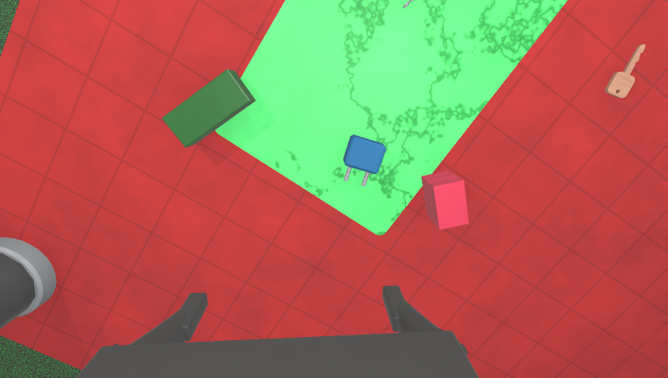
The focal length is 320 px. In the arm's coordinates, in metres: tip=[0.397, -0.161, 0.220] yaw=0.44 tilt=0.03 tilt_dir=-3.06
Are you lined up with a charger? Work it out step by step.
Charger: pixel (363, 156)
Going straight down, the gripper lands at: (312, 183)
Offset right in the picture ≈ 0.051 m
Offset up in the picture ≈ 0.033 m
Picture right, in the arm's axes = (cos(yaw), sin(yaw)) = (cos(0.44), sin(0.44)) = (0.905, 0.426)
Picture up, in the arm's axes = (-sin(yaw), cos(yaw)) = (-0.426, 0.905)
Move = offset right · picture right + offset up · picture up = 0.051 · (0.905, 0.426) + 0.033 · (-0.426, 0.905) = (0.032, 0.052) m
Target = tip + move = (0.397, -0.161) + (0.032, 0.052) = (0.429, -0.109) m
Distance to move = √(0.032² + 0.052²) = 0.061 m
Lined up (within 0.02 m)? 0.061 ≥ 0.02, so no
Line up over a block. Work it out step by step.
Block: pixel (209, 108)
Going straight down, the gripper lands at: (312, 183)
Offset right in the picture ≈ -0.091 m
Offset up in the picture ≈ 0.079 m
Picture right, in the arm's axes = (cos(yaw), sin(yaw)) = (cos(0.44), sin(0.44)) = (0.905, 0.426)
Picture up, in the arm's axes = (-sin(yaw), cos(yaw)) = (-0.426, 0.905)
Move = offset right · picture right + offset up · picture up = -0.091 · (0.905, 0.426) + 0.079 · (-0.426, 0.905) = (-0.116, 0.033) m
Target = tip + move = (0.397, -0.161) + (-0.116, 0.033) = (0.281, -0.128) m
Distance to move = √((-0.116)² + 0.033²) = 0.121 m
Already lined up (within 0.02 m)? 0.121 ≥ 0.02, so no
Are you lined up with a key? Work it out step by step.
Key: pixel (624, 77)
Going straight down, the gripper lands at: (312, 183)
Offset right in the picture ≈ 0.309 m
Offset up in the picture ≈ 0.103 m
Picture right, in the arm's axes = (cos(yaw), sin(yaw)) = (cos(0.44), sin(0.44)) = (0.905, 0.426)
Picture up, in the arm's axes = (-sin(yaw), cos(yaw)) = (-0.426, 0.905)
Move = offset right · picture right + offset up · picture up = 0.309 · (0.905, 0.426) + 0.103 · (-0.426, 0.905) = (0.236, 0.225) m
Target = tip + move = (0.397, -0.161) + (0.236, 0.225) = (0.633, 0.064) m
Distance to move = √(0.236² + 0.225²) = 0.326 m
Lined up (within 0.02 m)? 0.326 ≥ 0.02, so no
